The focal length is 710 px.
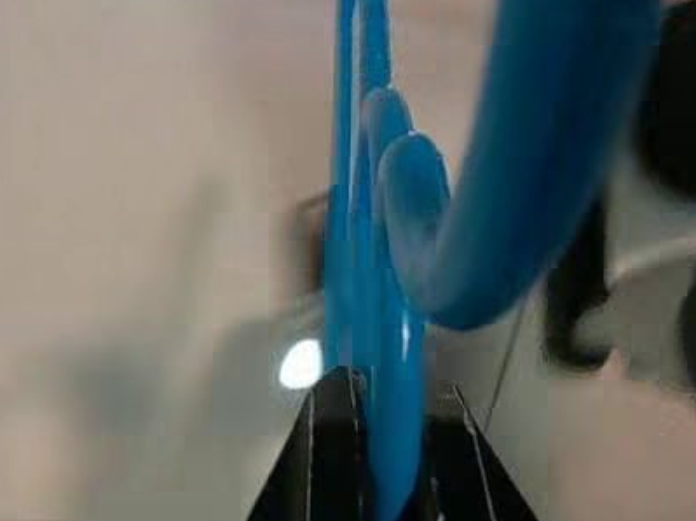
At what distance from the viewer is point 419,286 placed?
0.066 metres

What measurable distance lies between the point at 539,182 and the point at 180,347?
0.659 meters

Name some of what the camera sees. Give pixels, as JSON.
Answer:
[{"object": "blue hanger", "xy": [368, 227]}]

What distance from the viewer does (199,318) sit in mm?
680

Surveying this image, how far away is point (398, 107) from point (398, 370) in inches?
1.53

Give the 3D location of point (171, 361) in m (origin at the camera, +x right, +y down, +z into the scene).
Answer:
(-0.176, 0.101, 0.692)

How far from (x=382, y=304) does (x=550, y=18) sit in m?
0.031

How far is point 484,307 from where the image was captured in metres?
0.066

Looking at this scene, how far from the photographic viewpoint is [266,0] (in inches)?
24.86

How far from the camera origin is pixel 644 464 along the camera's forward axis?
837mm

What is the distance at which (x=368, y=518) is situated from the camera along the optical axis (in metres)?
0.069

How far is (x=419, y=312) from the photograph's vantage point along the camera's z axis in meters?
0.065

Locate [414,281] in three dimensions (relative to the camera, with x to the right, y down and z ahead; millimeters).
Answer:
(6, 2, 66)

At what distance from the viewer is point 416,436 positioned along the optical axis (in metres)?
0.075
